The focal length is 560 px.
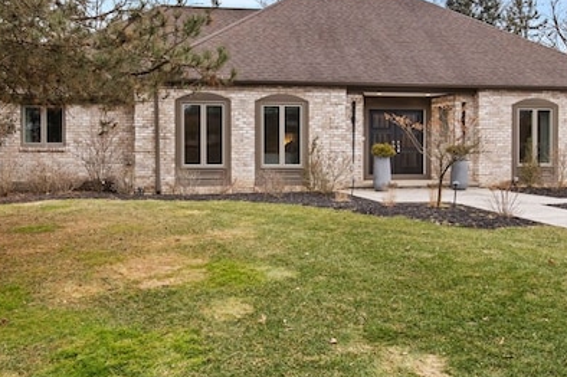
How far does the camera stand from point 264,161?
49.1ft

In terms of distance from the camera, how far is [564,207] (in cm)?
1099

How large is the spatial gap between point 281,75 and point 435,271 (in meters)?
9.98

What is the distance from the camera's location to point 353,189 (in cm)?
1523

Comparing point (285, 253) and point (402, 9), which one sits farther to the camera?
point (402, 9)

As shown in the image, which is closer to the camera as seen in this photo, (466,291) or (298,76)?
(466,291)

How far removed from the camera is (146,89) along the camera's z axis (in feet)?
22.0

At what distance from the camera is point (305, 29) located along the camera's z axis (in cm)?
1734

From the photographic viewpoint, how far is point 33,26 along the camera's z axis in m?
5.12

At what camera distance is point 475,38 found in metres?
18.5

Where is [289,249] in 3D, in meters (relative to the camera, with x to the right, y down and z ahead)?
(0.08, 0.73, 6.70)

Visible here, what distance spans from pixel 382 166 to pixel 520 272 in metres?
9.61

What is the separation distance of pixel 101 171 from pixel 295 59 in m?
6.12

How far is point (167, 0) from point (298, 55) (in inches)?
388

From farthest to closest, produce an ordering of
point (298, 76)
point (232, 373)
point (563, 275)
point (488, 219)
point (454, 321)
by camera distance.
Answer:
point (298, 76) → point (488, 219) → point (563, 275) → point (454, 321) → point (232, 373)

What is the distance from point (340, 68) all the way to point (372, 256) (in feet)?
33.2

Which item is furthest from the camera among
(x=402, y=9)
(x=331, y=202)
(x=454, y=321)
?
(x=402, y=9)

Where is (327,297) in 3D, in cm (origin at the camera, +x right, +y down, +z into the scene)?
(39, 98, 507)

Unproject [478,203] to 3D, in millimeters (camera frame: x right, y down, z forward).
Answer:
(4020, 307, 11581)

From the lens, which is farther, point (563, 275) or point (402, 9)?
point (402, 9)

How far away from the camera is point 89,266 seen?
611 cm

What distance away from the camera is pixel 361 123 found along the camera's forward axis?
15824mm

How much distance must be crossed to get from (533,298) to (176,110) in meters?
11.2
